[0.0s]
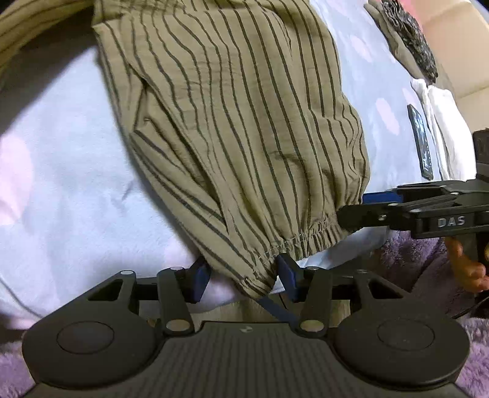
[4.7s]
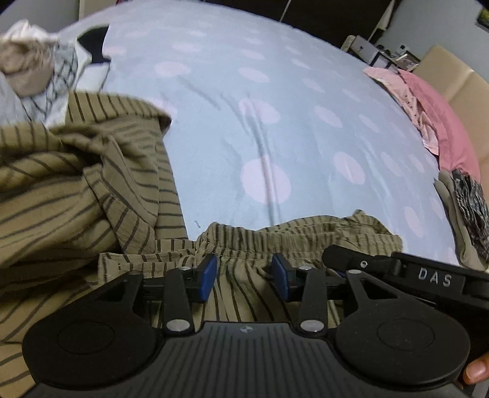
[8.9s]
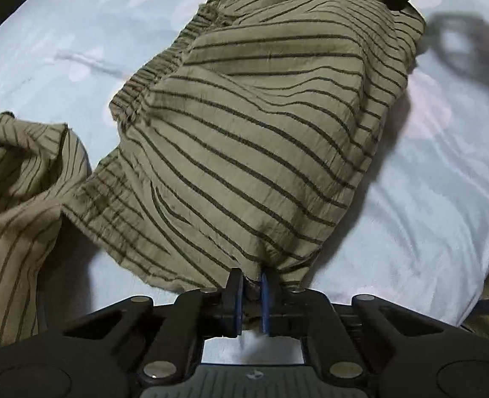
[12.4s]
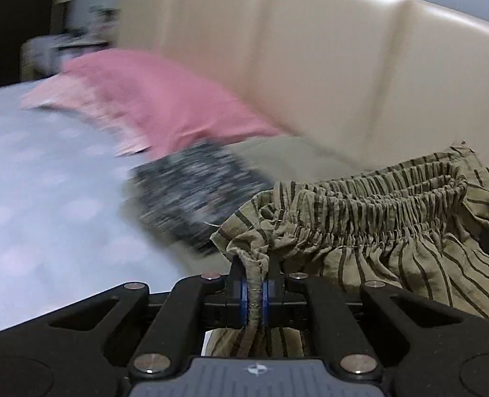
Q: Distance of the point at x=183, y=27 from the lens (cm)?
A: approx. 125.8 cm
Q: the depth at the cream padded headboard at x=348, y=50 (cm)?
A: approx. 88.1 cm
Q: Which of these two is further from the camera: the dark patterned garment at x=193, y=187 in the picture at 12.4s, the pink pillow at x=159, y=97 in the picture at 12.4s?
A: the pink pillow
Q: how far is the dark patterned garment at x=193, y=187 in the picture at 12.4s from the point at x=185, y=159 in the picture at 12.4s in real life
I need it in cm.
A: approx. 6.8 cm
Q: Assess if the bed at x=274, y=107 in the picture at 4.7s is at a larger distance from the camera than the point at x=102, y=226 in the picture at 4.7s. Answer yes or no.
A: yes
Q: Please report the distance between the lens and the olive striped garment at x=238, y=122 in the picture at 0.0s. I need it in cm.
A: approx. 15.3 cm
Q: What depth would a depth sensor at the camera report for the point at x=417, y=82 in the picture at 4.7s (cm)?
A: approx. 75.5 cm
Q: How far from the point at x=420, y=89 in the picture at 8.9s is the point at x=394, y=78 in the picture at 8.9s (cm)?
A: approx. 5.2 cm
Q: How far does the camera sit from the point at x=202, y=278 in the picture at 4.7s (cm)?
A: approx. 9.9 cm
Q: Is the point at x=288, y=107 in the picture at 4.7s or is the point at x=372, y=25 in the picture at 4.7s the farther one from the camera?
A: the point at x=372, y=25 in the picture at 4.7s
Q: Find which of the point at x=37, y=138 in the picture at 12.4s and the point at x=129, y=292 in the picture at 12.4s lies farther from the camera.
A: the point at x=37, y=138 in the picture at 12.4s
